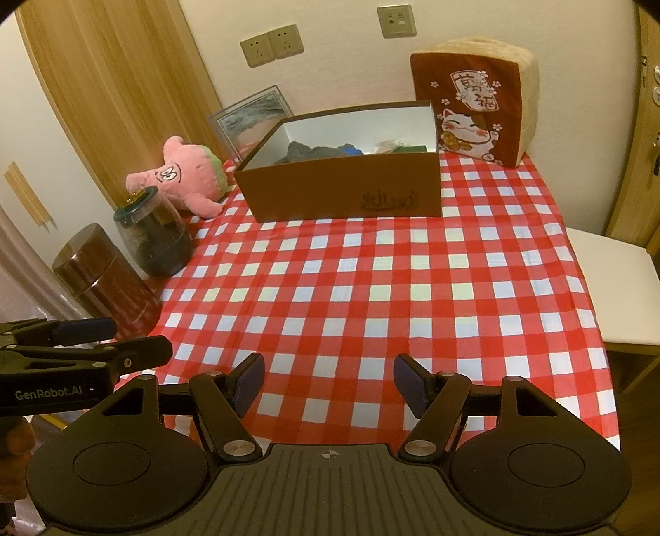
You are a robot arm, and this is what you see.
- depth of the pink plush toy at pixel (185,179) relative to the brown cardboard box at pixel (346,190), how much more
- My estimate is 107 mm.
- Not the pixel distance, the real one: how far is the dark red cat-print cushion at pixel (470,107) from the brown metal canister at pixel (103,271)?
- About 689 mm, straight-line.
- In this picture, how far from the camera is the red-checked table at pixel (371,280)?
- Close to 421 mm.
